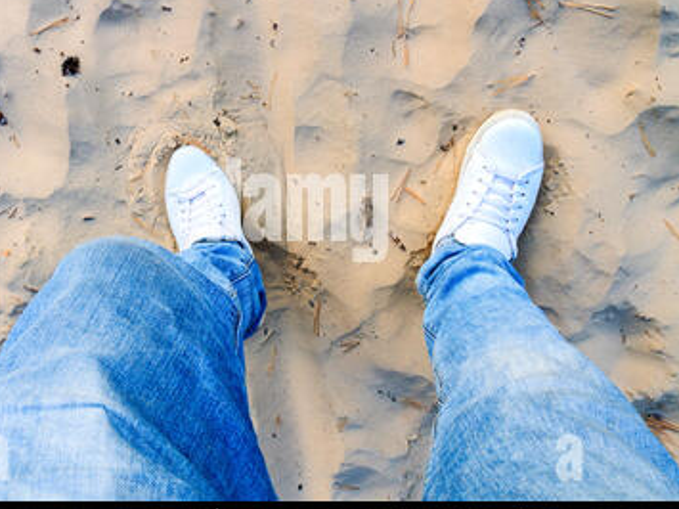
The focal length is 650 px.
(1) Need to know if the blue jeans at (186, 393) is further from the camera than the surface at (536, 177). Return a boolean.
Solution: false
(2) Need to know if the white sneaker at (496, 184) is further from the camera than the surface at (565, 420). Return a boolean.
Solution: true
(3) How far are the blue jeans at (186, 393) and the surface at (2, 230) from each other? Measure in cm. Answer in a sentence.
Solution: The Euclidean distance from the blue jeans at (186, 393) to the surface at (2, 230) measures 54.7 centimeters.
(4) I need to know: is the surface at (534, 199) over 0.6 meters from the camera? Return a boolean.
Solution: true
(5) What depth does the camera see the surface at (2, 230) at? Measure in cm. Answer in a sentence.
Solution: The distance between the lens and the surface at (2, 230) is 110.7 centimeters.
